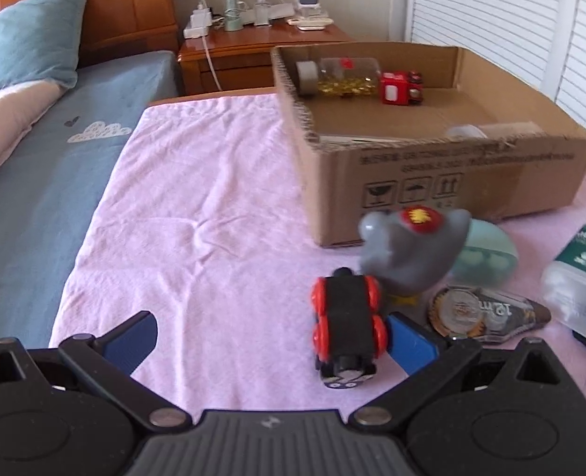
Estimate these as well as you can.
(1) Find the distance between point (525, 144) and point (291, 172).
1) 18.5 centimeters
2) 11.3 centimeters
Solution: 1) 18.5 centimeters
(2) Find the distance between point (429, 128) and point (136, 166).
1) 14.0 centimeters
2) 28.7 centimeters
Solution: 2) 28.7 centimeters
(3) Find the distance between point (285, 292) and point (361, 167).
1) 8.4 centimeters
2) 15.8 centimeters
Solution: 1) 8.4 centimeters
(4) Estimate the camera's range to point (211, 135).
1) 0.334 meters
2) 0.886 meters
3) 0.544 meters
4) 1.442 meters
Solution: 1) 0.334 meters
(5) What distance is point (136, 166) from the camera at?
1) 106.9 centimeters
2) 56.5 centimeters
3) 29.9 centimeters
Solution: 3) 29.9 centimeters
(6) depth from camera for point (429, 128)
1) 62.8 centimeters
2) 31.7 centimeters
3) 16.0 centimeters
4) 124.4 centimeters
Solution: 2) 31.7 centimeters
